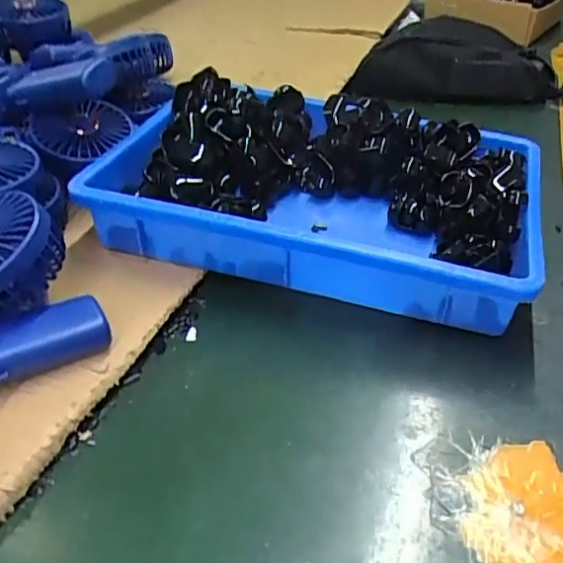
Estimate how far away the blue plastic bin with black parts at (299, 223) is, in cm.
52.8
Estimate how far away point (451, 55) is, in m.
0.784
